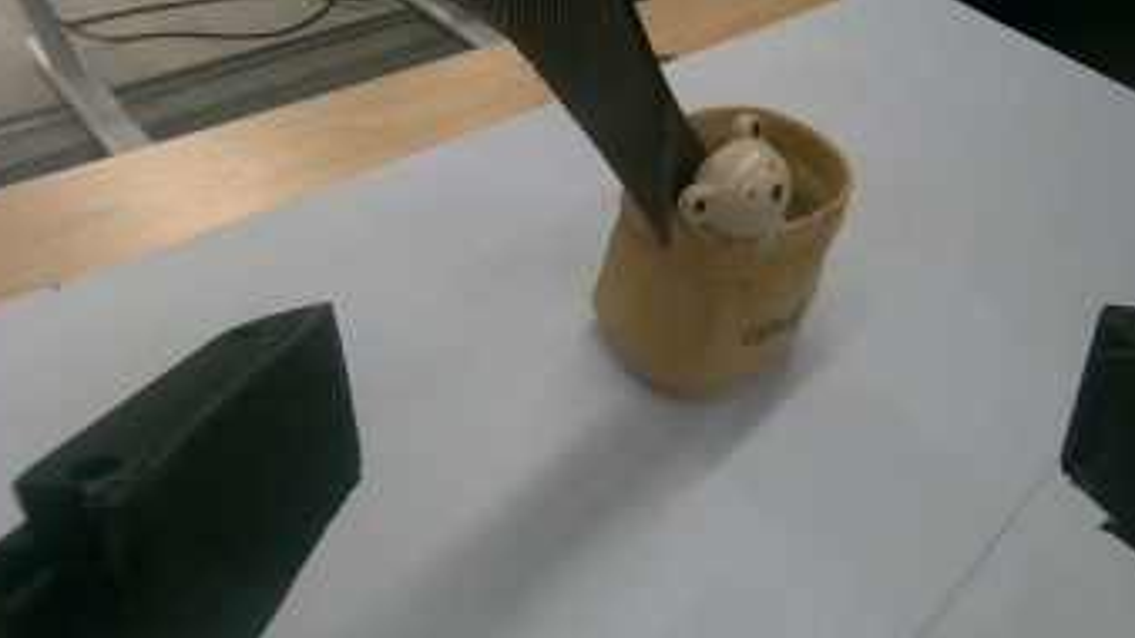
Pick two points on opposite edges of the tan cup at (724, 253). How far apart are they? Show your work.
Physical size: about 7.2 cm
Endpoints: (623, 215), (815, 288)
Apparent size = sqrt((815 - 623)^2 + (288 - 215)^2) = 205 px
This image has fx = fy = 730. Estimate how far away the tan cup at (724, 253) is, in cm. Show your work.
Depth = focal length * physical size / apparent size = 730 * 7.2 / 205 = 25.6 cm
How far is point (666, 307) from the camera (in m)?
0.246
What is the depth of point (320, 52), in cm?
154.4
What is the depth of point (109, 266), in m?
0.275
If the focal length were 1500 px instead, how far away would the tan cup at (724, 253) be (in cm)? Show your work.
Depth = focal length * physical size / apparent size = 1500 * 7.2 / 205 = 52.7 cm
